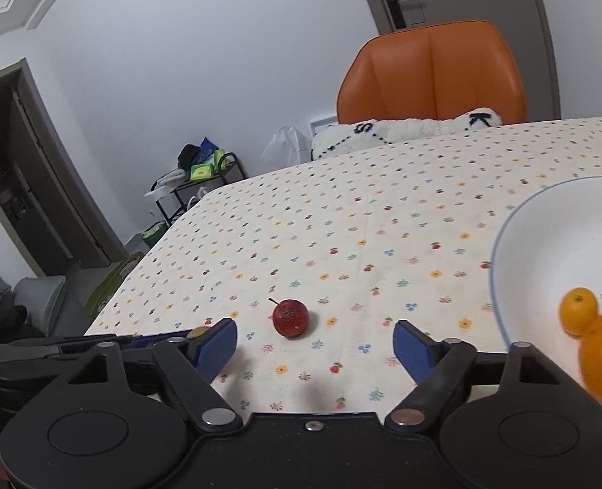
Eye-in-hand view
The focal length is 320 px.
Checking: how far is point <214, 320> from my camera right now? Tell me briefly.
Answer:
It's roughly 26.1 centimetres from the lens.
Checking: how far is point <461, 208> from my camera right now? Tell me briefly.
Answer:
Roughly 25.3 centimetres.
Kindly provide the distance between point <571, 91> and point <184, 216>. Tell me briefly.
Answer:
Around 164.8 centimetres.
